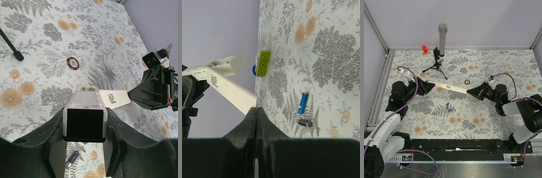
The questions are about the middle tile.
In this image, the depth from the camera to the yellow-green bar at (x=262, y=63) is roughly 526 mm.
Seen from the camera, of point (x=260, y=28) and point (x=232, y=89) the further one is point (x=260, y=28).
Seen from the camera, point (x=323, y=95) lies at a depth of 256 mm.
